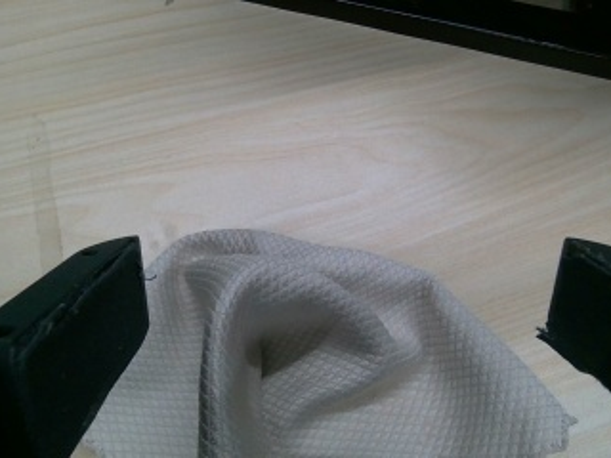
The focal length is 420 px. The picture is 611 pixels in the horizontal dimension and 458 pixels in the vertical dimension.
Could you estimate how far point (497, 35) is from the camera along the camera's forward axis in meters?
0.22

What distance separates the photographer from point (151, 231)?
0.613ft

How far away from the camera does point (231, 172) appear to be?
0.20 m

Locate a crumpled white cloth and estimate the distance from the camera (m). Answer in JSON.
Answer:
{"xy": [335, 352], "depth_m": 0.149}

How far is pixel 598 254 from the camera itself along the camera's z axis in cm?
7.9

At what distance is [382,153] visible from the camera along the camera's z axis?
203 millimetres

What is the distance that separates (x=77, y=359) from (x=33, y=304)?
0.01 meters

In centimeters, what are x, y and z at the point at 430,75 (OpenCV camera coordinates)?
(6.7, -8.2, 22.1)

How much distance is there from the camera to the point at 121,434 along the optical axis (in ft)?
0.51

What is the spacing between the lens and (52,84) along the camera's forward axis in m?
0.22

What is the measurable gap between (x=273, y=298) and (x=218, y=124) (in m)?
0.11

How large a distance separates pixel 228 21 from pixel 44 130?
0.371 ft

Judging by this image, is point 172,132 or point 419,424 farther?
point 172,132

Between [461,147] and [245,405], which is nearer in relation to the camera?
[245,405]

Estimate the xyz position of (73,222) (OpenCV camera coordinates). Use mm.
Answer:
(-105, -3, 188)

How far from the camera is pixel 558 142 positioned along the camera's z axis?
207mm

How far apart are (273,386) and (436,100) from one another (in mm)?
161

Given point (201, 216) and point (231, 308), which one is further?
point (201, 216)
